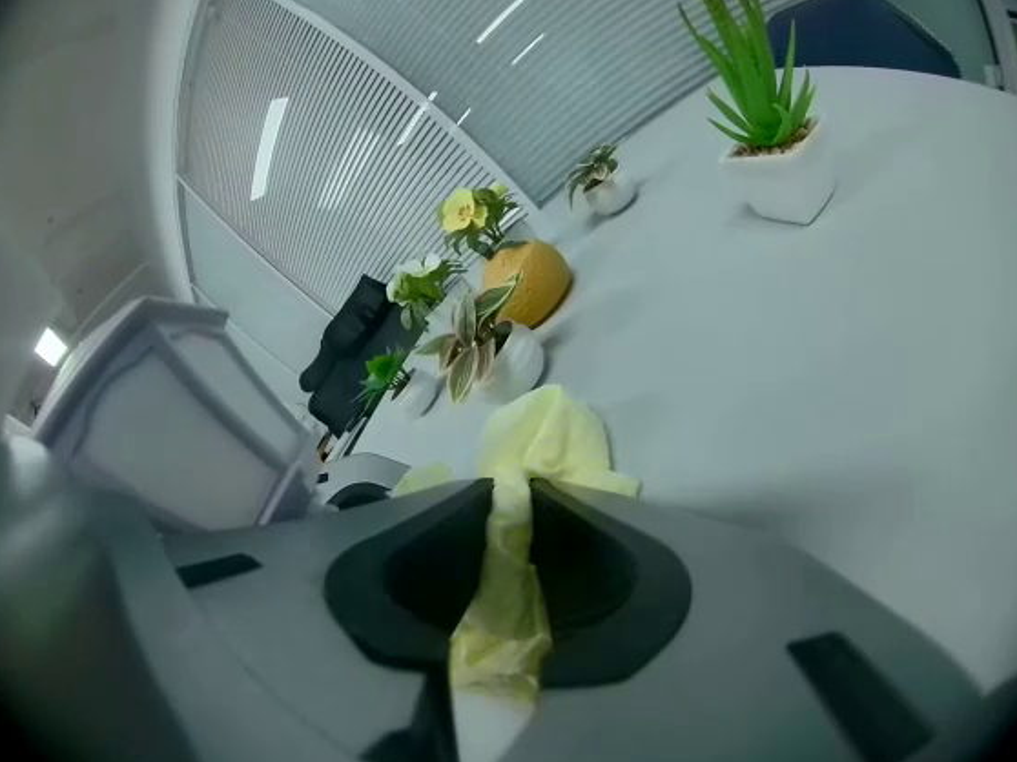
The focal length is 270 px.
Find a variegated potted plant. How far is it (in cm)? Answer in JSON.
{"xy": [487, 354], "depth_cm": 17.1}
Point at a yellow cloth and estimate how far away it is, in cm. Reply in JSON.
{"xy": [547, 434], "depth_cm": 11.9}
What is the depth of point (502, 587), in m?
0.090
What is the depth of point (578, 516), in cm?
7.3
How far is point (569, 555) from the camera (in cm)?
7.6
